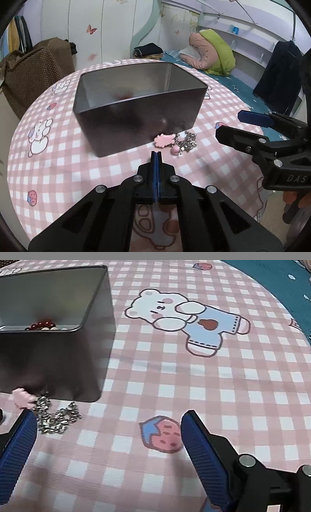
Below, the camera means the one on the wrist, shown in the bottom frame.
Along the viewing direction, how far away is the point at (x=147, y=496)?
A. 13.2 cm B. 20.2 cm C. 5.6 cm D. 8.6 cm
A
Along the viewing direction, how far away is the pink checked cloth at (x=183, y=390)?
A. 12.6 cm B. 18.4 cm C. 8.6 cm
B
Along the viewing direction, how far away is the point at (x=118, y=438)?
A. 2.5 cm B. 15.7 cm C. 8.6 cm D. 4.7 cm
B
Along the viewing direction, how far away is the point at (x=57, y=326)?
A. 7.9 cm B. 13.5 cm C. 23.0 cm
C
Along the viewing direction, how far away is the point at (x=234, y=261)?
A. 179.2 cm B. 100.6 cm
B
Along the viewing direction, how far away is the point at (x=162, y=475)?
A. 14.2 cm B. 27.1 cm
A
